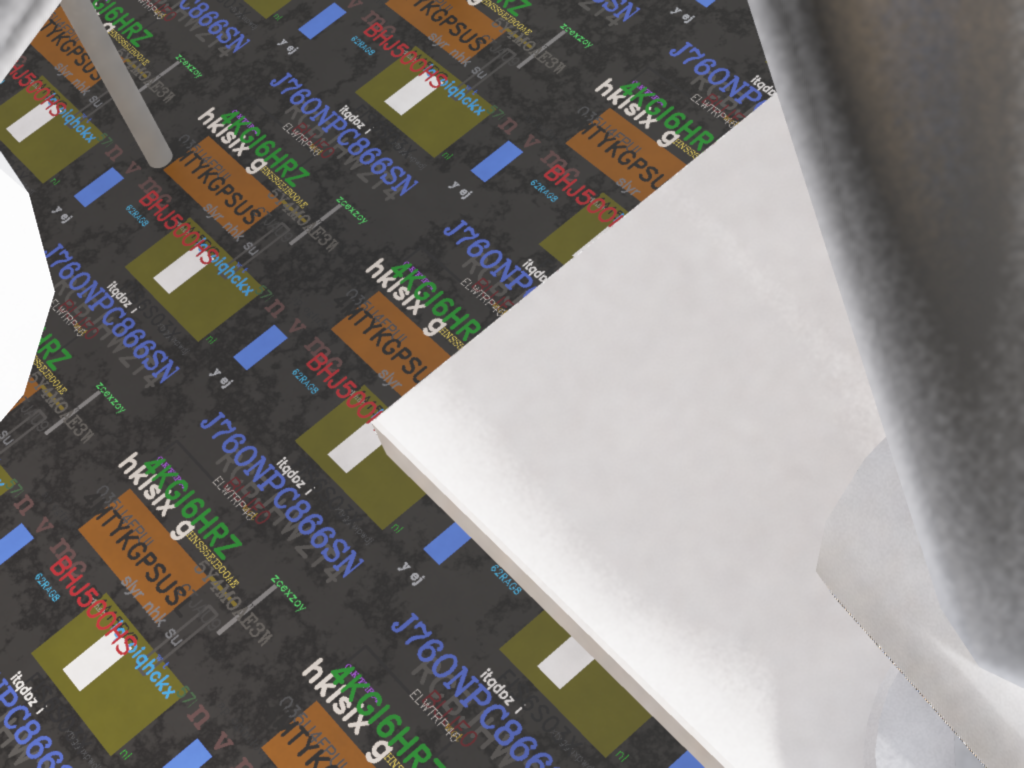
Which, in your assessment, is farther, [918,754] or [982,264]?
[918,754]

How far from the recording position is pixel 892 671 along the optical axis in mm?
622

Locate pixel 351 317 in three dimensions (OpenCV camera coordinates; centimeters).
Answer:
(-16.1, -6.7, 192.3)

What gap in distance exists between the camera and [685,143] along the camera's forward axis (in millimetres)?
1960

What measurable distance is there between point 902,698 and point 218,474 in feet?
4.27

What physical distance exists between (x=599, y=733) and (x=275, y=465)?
0.43 meters

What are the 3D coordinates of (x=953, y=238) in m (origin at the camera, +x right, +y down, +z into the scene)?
(0.067, -0.022, 0.291)

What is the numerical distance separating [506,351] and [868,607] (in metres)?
0.28

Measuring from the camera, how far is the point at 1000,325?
311 mm

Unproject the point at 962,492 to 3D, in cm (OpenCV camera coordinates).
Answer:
(8.9, 2.1, 37.8)

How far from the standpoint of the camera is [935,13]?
24.4 centimetres

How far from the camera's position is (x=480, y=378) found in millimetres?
760

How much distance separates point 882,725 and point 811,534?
99mm

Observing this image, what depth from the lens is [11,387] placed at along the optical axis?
1.097ft

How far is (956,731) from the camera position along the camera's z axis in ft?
1.65

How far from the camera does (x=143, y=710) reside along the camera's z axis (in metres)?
1.72

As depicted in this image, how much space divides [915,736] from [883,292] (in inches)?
12.54

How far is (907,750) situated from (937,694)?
11.4cm

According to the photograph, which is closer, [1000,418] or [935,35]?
[935,35]

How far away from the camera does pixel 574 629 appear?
0.71 metres

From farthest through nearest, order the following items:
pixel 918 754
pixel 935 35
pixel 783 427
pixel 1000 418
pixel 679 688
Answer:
pixel 783 427
pixel 679 688
pixel 918 754
pixel 1000 418
pixel 935 35

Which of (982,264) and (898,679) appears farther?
(898,679)

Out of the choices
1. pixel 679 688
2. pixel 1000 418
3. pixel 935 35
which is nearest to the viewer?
pixel 935 35
